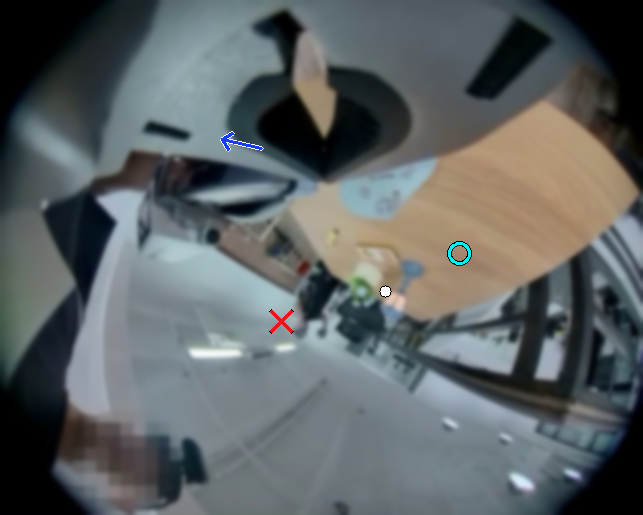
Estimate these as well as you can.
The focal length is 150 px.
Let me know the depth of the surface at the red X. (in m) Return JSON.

{"result_m": 5.488}

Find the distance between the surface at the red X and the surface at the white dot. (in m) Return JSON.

{"result_m": 5.567}

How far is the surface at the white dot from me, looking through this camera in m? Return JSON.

{"result_m": 0.811}

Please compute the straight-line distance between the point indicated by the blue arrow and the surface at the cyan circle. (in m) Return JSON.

{"result_m": 0.420}

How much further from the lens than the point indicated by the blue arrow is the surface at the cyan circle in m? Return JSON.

{"result_m": 0.235}

